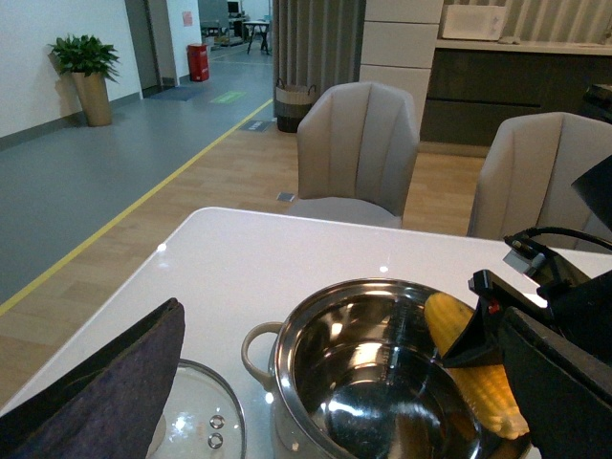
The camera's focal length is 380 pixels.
**Question:** How much is the distance from the surface at [76, 263] to the surface at [211, 299]?
**Answer:** 161.1 cm

**Question:** Taking 50 cm as the threshold, is the surface at [539, 253] beyond it from the camera? Answer yes or no.
**Answer:** no

**Question:** At which pixel can you see the corn, and how far away, in centimetres?
**Answer:** [473, 372], 28.8 cm

